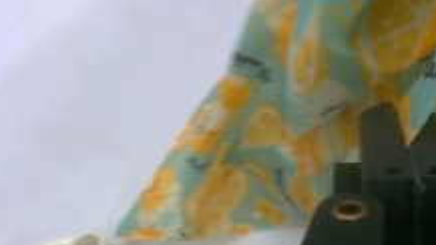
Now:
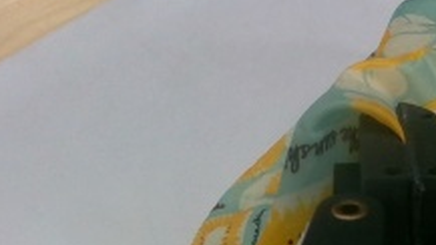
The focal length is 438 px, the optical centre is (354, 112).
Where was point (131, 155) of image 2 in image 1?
[92, 77]
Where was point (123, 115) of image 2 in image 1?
[80, 44]
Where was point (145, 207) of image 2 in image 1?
[112, 121]
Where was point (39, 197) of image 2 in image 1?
[6, 121]
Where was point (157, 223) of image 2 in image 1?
[125, 133]
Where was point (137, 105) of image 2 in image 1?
[92, 34]
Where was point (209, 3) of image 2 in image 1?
out of view
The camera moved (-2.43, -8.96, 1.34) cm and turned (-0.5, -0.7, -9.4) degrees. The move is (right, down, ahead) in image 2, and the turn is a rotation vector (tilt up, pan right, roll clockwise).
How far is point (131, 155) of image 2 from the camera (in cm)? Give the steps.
Match in image 1: (92, 77)
Lens distortion: small
Without the rotation = (92, 77) rotated by (0.5, 0.7, 9.4) degrees = (108, 32)
Disparity in y = 32 − 155 = -123 px
Pixels from centre = 32 − 112 = -80 px
Depth = (focal length × move down − pixels from centre × move ahead) / disparity = (438 × (-8.96) − (-80) × 1.34) / (-123) = (-3924.48 − (-107.2)) / (-123) = -3817.28 / (-123) = 31.0 cm
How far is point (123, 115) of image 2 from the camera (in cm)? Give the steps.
Match in image 1: (80, 44)
Lens distortion: small
Without the rotation = (80, 44) rotated by (0.5, 0.7, 9.4) degrees = (102, -3)
Disparity in y = -3 − 115 = -118 px
Pixels from centre = -3 − 112 = -115 px
Depth = (focal length × move down − pixels from centre × move ahead) / disparity = (438 × (-8.96) − (-115) × 1.34) / (-118) = (-3924.48 − (-154.1)) / (-118) = -3770.38 / (-118) = 32.0 cm
